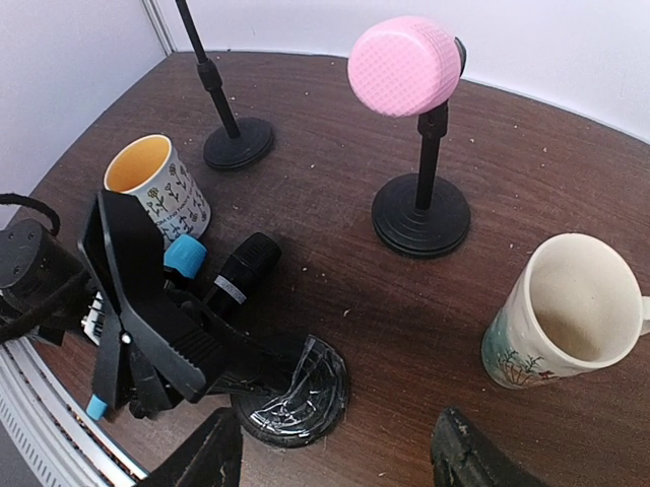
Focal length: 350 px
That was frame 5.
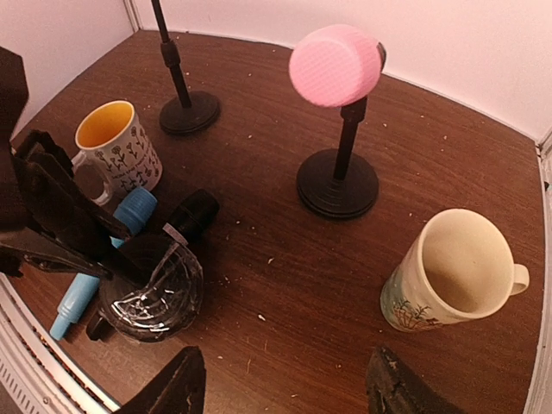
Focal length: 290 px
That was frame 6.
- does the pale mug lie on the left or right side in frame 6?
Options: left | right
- left
